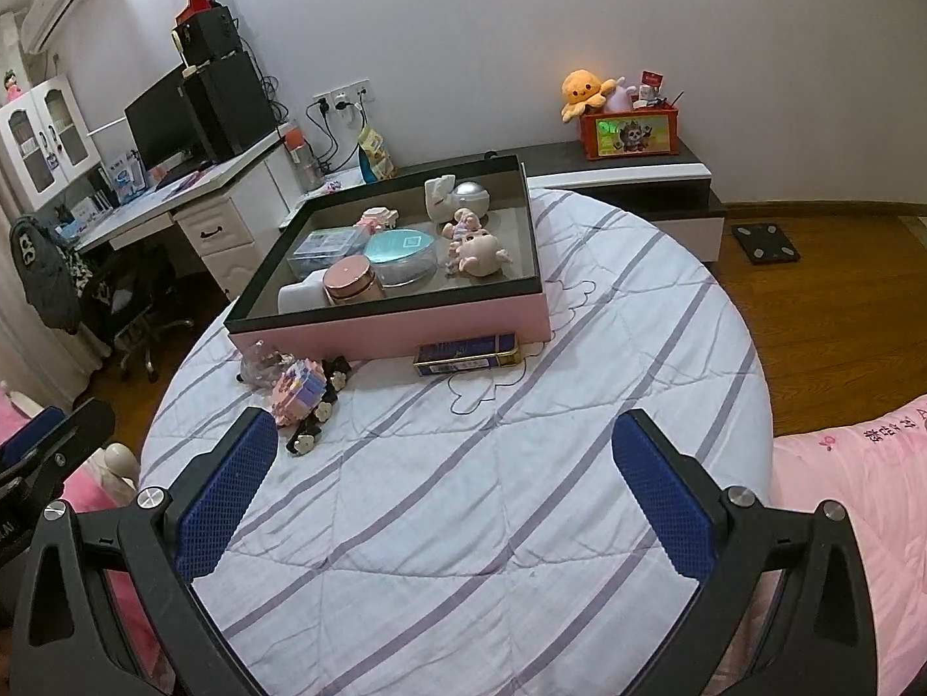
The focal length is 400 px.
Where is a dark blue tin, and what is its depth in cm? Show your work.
Position in the image: (465, 357)
Edges: (415, 362), (518, 348)
Span in the image = √((518 - 415)² + (362 - 348)²) = 104 px
Actual span ≈ 7.6 cm
Distance = focal length × actual span / span in the image = 400 × 7.6 / 104 = 29.2 cm
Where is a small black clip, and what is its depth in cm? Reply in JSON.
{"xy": [310, 431], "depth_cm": 27.2}
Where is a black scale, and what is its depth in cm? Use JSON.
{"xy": [765, 242], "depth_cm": 118.8}
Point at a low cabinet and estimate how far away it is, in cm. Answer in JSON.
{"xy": [645, 177], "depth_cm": 102.8}
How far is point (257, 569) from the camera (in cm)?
19.5
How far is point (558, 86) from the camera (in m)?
1.23
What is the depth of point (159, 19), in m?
1.14
